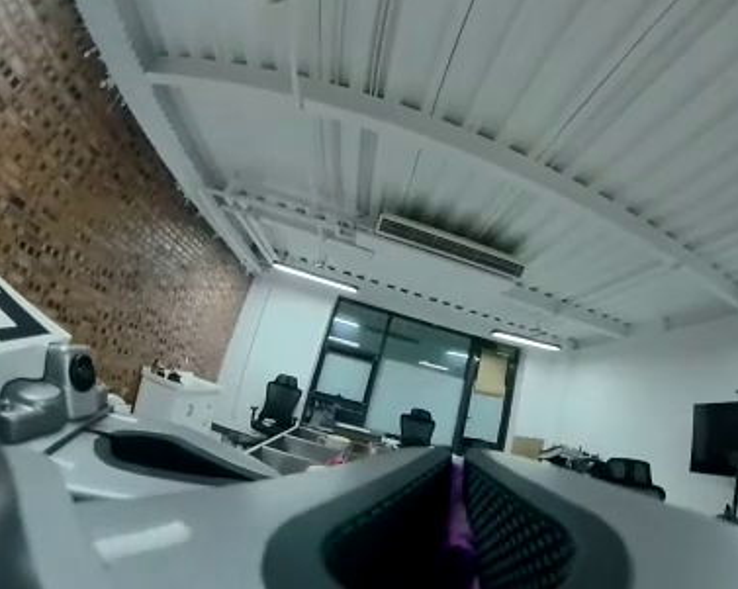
[request] Report the depth value at the point at [502, 75]. Answer in meters. Leave out the unit.
[reply] 1.26
[request] Can you tell how far the point at [494, 357] is from the camera? Answer in meters. Leave out the unit.
[reply] 4.57
[request] Distance from camera to the point at [464, 216] minus distance to the point at [390, 63]: what is it? Answer in meters. Leave out the unit.
[reply] 1.05
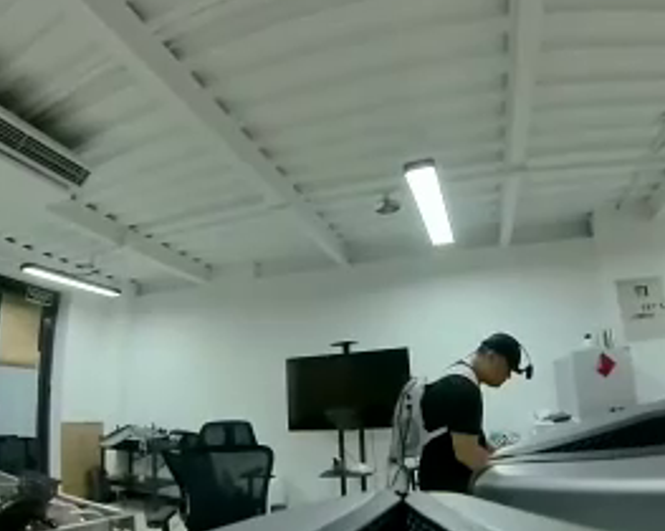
[request] Report the depth value at the point at [223, 163]. Answer in meters. Leave out the unit.
[reply] 2.82
[request] Can you tell how far the point at [651, 115] is from the camera? Answer in meters. Leave out the unit.
[reply] 2.02
[request] Distance from camera to the point at [527, 324] minus distance to the point at [428, 160]: what is it? Answer in meters. Leave out the unit.
[reply] 1.13
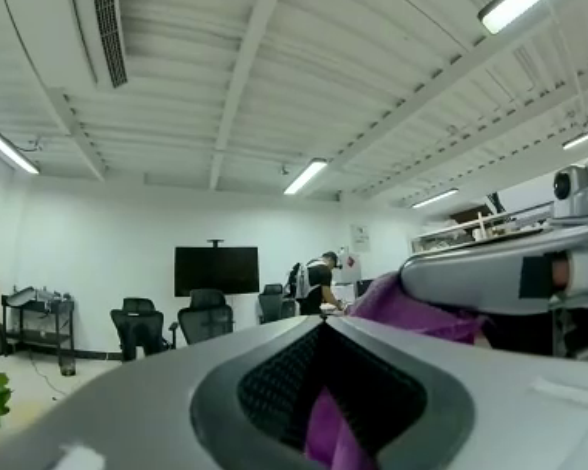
[request] Report the depth value at the point at [270, 115]. Answer in meters. Leave out the unit.
[reply] 1.91
[request] Can you tell how far the point at [184, 124] is from the camera? Answer in meters. Leave out the unit.
[reply] 1.94
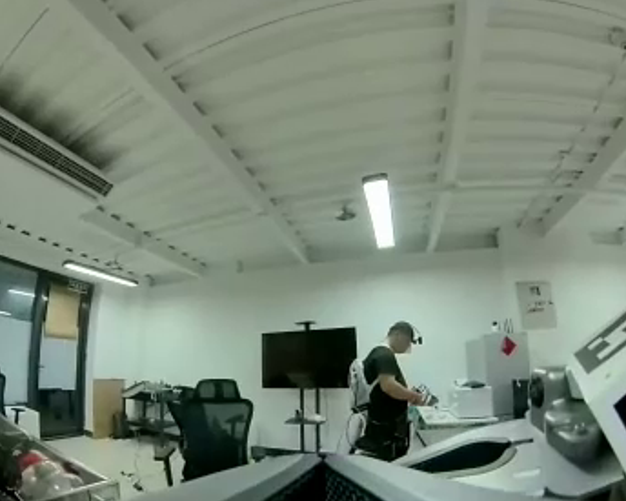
[request] Report the depth value at the point at [75, 294]. Answer in meters. Leave out the unit.
[reply] 3.56
[request] Can you tell how far the point at [68, 410] is from the camera? Answer in meters. Leave out the unit.
[reply] 2.90
